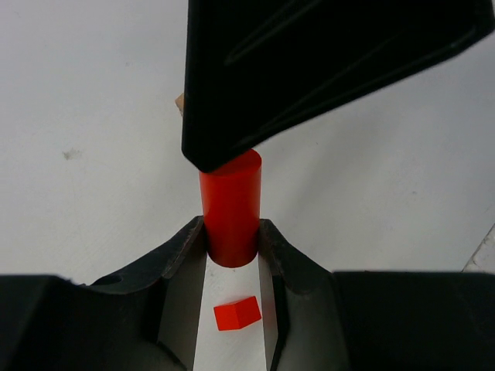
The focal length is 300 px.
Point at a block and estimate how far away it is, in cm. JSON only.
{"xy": [237, 314], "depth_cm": 30.9}
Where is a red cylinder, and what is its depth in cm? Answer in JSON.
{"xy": [230, 189], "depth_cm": 10.8}
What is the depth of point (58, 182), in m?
0.362
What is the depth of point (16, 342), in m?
0.030
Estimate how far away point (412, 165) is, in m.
0.369
